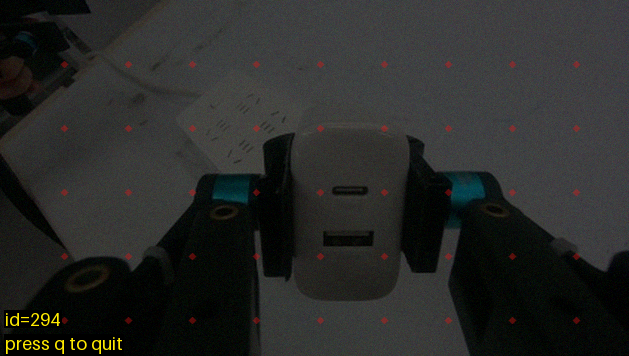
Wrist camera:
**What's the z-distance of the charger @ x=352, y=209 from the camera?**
0.096 m

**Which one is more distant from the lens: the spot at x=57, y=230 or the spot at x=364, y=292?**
the spot at x=57, y=230

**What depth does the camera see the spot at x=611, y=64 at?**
0.238 m

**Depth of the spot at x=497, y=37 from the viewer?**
0.286 m

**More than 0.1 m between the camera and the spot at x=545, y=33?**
yes

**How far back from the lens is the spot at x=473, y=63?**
0.281 m

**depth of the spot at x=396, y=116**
0.279 m

